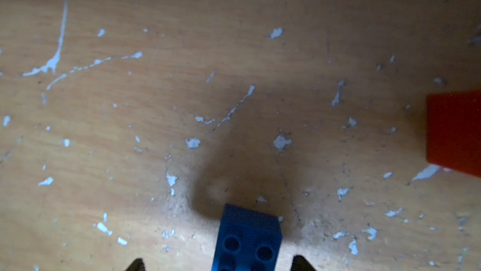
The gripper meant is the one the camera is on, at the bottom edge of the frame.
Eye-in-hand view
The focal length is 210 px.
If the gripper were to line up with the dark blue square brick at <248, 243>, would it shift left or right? Right
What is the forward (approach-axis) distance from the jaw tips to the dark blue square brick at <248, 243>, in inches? 0.5in
